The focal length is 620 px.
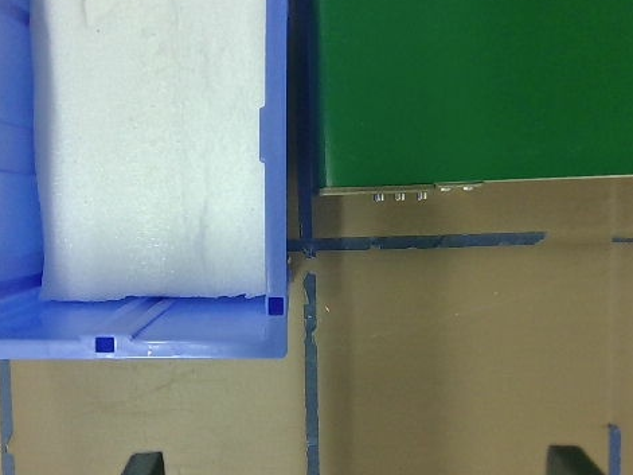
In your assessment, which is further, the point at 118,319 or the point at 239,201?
the point at 239,201

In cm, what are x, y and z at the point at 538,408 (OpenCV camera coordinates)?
(17.5, 13.5, 49.6)

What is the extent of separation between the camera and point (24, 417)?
1.583ft

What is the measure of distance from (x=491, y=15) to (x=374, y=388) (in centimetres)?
28.3

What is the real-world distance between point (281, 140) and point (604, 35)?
231 millimetres

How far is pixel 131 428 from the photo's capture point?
0.485m

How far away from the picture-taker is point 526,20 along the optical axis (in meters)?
0.409

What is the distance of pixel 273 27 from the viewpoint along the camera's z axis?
33.9cm

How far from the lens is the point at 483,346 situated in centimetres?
49.2

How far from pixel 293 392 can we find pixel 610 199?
289mm

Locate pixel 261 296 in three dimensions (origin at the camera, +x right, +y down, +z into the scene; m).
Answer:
(-0.040, 0.043, 0.453)

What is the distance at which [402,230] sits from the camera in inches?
19.09

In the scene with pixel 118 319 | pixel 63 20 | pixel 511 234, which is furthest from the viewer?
pixel 511 234

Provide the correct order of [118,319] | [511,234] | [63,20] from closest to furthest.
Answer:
[118,319] < [63,20] < [511,234]

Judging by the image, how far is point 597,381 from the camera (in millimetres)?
496

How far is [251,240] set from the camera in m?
0.447

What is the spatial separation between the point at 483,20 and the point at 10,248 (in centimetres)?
34.6

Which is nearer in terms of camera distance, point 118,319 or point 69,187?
point 118,319

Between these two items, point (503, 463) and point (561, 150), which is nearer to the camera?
point (561, 150)

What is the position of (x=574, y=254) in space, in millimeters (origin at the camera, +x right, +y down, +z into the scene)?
(201, 14, 491)

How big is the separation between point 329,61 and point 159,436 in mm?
312

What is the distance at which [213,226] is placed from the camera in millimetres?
445

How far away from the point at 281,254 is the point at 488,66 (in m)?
0.189
